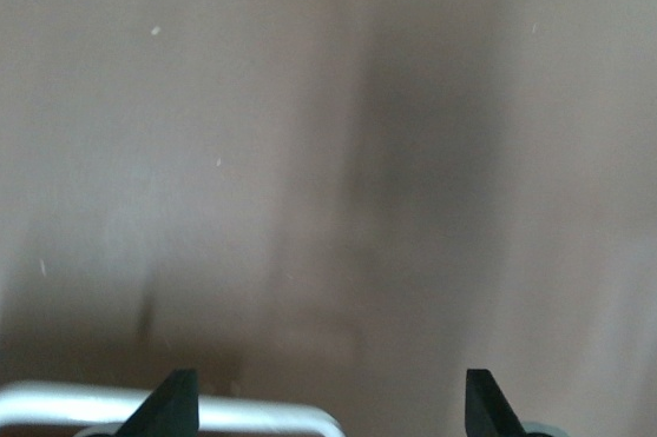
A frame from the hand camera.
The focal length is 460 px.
### What depth does the camera see the handle at (27, 402) at?
A) 20.6 cm
B) 12.1 cm
A

### How far apart sideways are the gripper tips and the handle at (27, 402), and in what direction?
A) left by 14.0 cm
B) right by 14.0 cm
A

